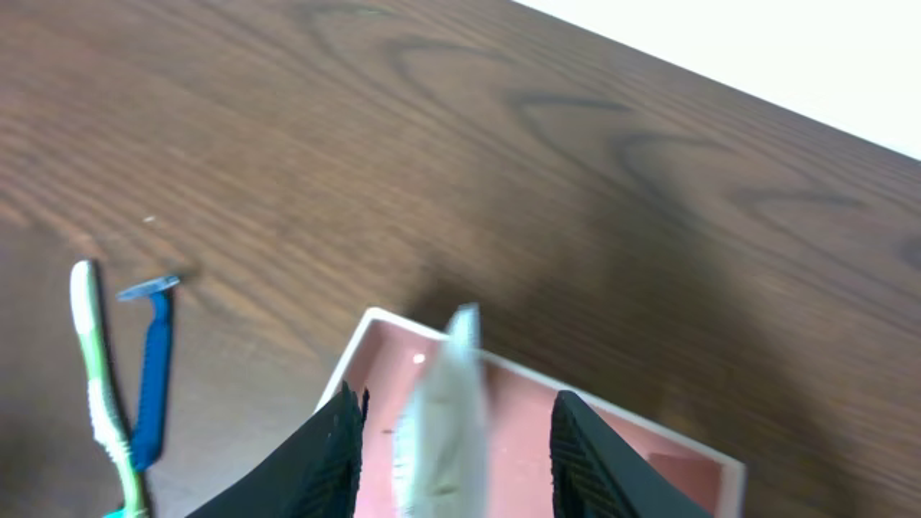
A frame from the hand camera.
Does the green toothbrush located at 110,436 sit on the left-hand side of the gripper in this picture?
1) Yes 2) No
1)

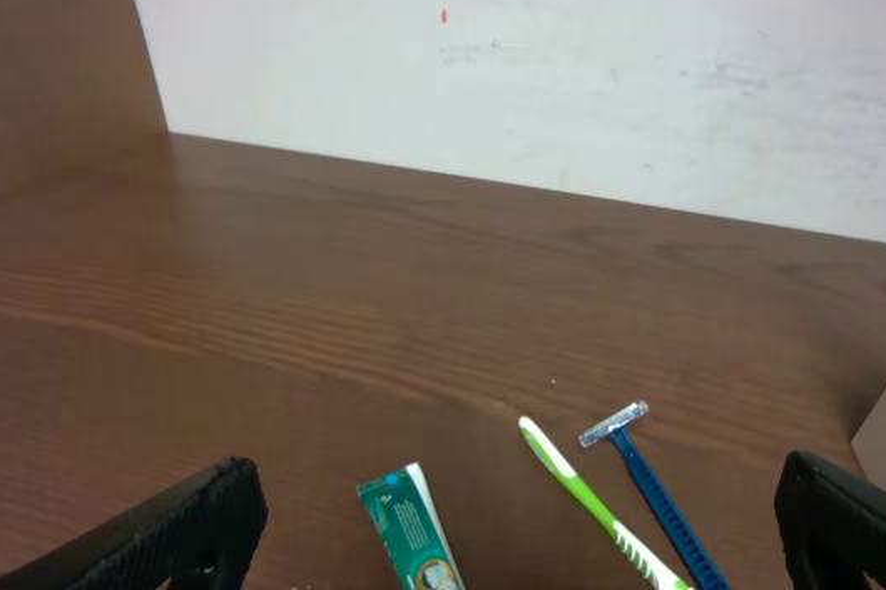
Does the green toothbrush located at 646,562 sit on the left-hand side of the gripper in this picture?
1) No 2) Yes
1)

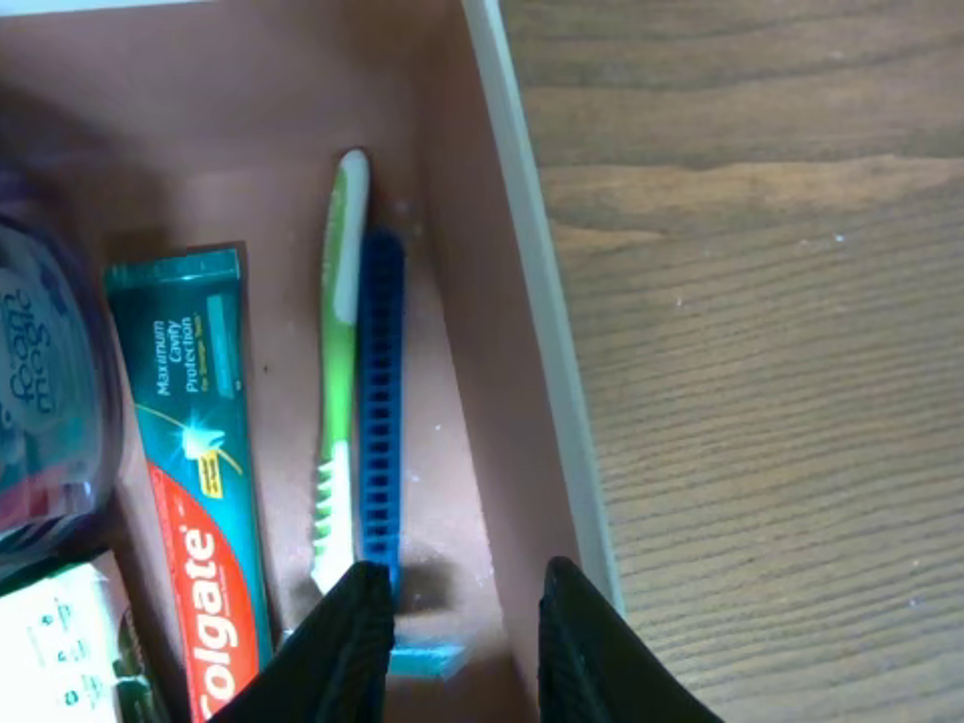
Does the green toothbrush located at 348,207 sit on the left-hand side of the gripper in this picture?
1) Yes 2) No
1)

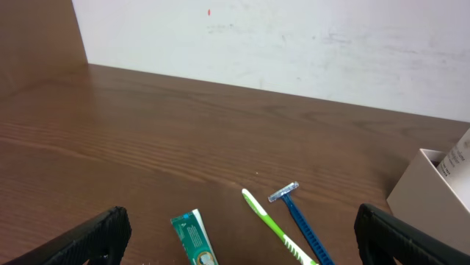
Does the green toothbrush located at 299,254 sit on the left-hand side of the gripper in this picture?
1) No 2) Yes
1)

